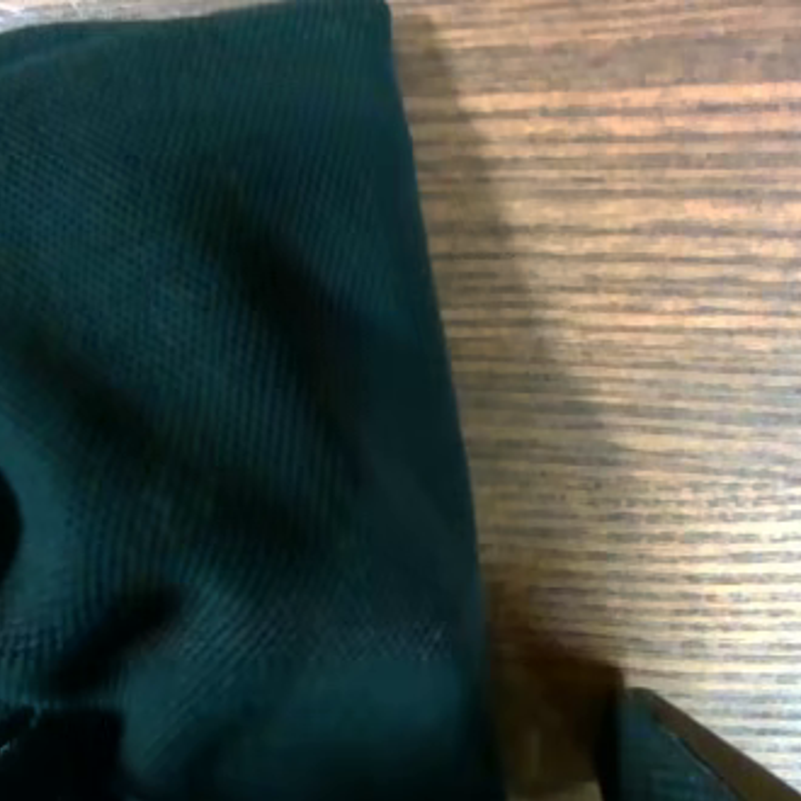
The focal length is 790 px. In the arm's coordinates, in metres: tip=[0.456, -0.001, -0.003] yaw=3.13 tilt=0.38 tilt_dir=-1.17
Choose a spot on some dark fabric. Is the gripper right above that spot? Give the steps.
Dark fabric: at (30, 457)
Going straight down, the gripper lands at: (364, 723)
Error right in the image ≈ -0.038 m
Error up in the image ≈ 0.032 m
Image right, in the arm's axes = (cos(yaw), sin(yaw)) = (cos(3.13), sin(3.13)) = (-1.000, 0.012)
Image up, in the arm's axes = (-sin(yaw), cos(yaw)) = (-0.012, -1.000)
Move = error right · image right + error up · image up = -0.038 · (-1.000, 0.012) + 0.032 · (-0.012, -1.000) = (0.038, -0.032) m
Target = tip + move = (0.456, -0.001) + (0.038, -0.032) = (0.494, -0.033) m
Length of the move = √(0.038² + (-0.032)²) = 0.050 m
Lined up (within 0.02 m)? 0.050 ≥ 0.02, so no
